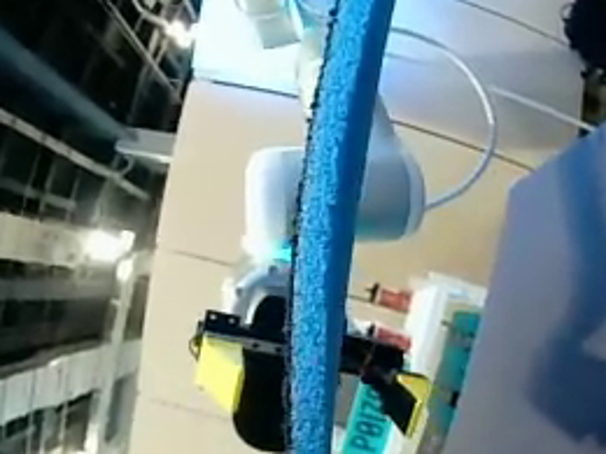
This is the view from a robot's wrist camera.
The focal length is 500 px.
Q: distance from the spot at pixel (481, 189) to the insole near (320, 254)?
A: 2.2 m
Q: I want to know how far the spot at pixel (481, 189) is from the camera.
A: 2.1 m
Q: how far away is the spot at pixel (182, 173) from the camera in this shot
A: 2.2 m
Q: What depth does the camera see the spot at pixel (395, 231) at?
A: 0.5 m
Q: Kindly provide the distance between the spot at pixel (364, 306) and the spot at pixel (395, 231).
A: 1.7 m
Q: Report the depth value at the spot at pixel (217, 445).
A: 2.2 m
